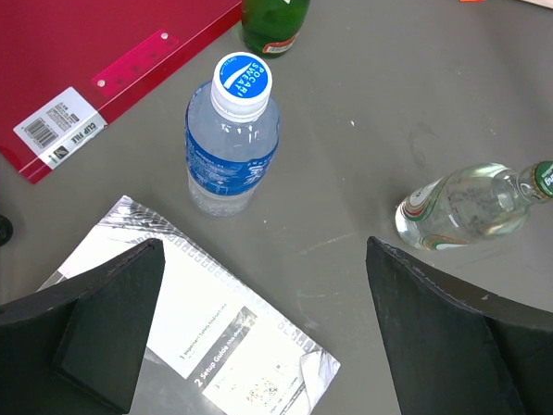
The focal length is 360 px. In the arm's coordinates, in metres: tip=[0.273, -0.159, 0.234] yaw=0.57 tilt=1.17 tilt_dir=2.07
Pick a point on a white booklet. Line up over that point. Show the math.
White booklet: pixel (232, 347)
Spot straight below the gripper: (233, 281)
Error right in the picture ≈ 0.001 m
Error up in the picture ≈ -0.058 m
Picture right, in the arm's axes = (cos(yaw), sin(yaw)) = (cos(0.57), sin(0.57)) = (0.842, 0.540)
Picture up, in the arm's axes = (-sin(yaw), cos(yaw)) = (-0.540, 0.842)
Move = error right × picture right + error up × picture up = 0.001 × (0.842, 0.540) + (-0.058) × (-0.540, 0.842) = (0.032, -0.048) m
New position = tip + move = (0.273, -0.159) + (0.032, -0.048) = (0.305, -0.207) m
Distance to move = √(0.032² + (-0.048)²) = 0.058 m
Lined up before the move (within 0.02 m)? 0.058 ≥ 0.02, so no
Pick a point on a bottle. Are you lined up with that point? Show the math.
Bottle: pixel (482, 203)
Spot straight below the gripper: (233, 281)
Error right in the picture ≈ 0.182 m
Error up in the picture ≈ 0.052 m
Picture right, in the arm's axes = (cos(yaw), sin(yaw)) = (cos(0.57), sin(0.57)) = (0.842, 0.540)
Picture up, in the arm's axes = (-sin(yaw), cos(yaw)) = (-0.540, 0.842)
Move = error right × picture right + error up × picture up = 0.182 × (0.842, 0.540) + 0.052 × (-0.540, 0.842) = (0.125, 0.142) m
New position = tip + move = (0.273, -0.159) + (0.125, 0.142) = (0.398, -0.017) m
Distance to move = √(0.125² + 0.142²) = 0.189 m
Lined up (within 0.02 m)? 0.189 ≥ 0.02, so no
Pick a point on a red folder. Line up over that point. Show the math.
Red folder: pixel (59, 53)
Spot straight below the gripper: (233, 281)
Error right in the picture ≈ -0.189 m
Error up in the picture ≈ 0.233 m
Picture right, in the arm's axes = (cos(yaw), sin(yaw)) = (cos(0.57), sin(0.57)) = (0.842, 0.540)
Picture up, in the arm's axes = (-sin(yaw), cos(yaw)) = (-0.540, 0.842)
Move = error right × picture right + error up × picture up = -0.189 × (0.842, 0.540) + 0.233 × (-0.540, 0.842) = (-0.285, 0.094) m
New position = tip + move = (0.273, -0.159) + (-0.285, 0.094) = (-0.012, -0.065) m
Distance to move = √((-0.285)² + 0.094²) = 0.300 m
Lined up before the move (within 0.02 m)? 0.300 ≥ 0.02, so no
